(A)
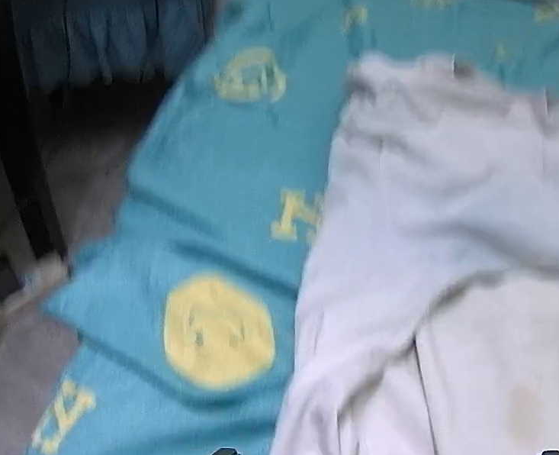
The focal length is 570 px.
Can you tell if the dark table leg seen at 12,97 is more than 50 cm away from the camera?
Yes
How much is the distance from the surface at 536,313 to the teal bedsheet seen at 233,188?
23.4 cm
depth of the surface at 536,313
32.5 cm
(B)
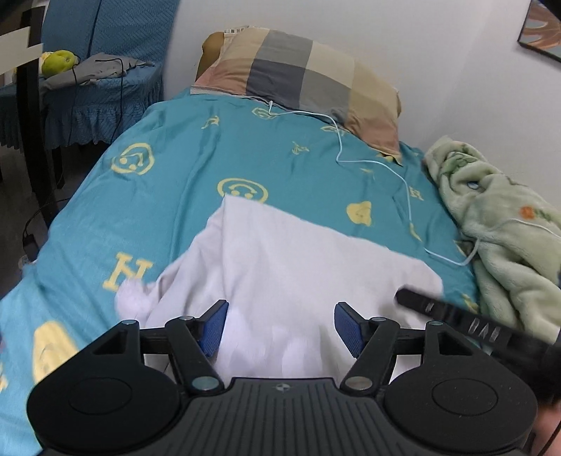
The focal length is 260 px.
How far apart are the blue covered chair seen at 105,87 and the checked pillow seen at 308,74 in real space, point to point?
64.2 cm
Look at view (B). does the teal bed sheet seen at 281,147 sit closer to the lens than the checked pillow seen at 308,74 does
Yes
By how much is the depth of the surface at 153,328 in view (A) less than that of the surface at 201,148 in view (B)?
8.9 cm
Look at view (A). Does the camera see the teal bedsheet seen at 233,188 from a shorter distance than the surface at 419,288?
No
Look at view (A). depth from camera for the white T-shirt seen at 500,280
34.7 cm
